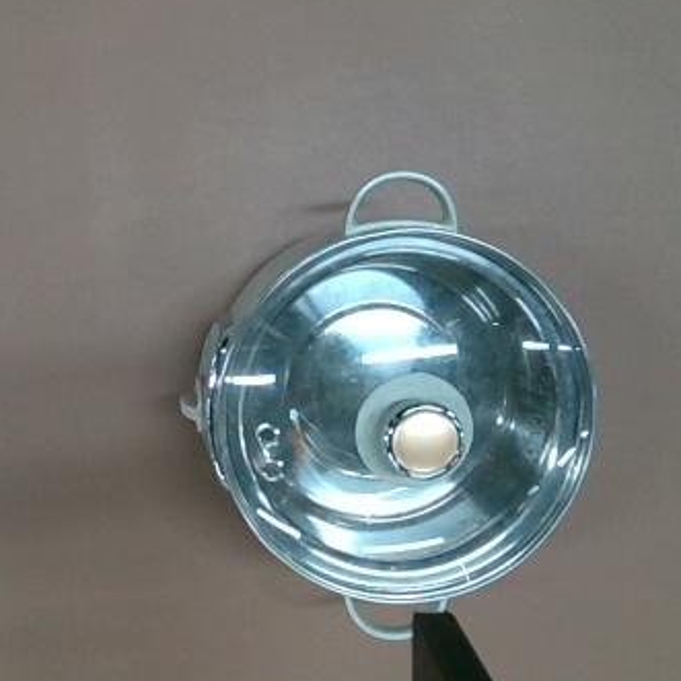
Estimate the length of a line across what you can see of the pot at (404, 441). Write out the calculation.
True size ≈ 24.5 cm
Opposite edges: (263, 543), (531, 275)
Apparent size = √((531 − 263)² + (543 − 275)²) = 379 px
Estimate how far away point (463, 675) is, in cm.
12.3
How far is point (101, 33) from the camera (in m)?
0.61
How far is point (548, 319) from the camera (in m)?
0.52
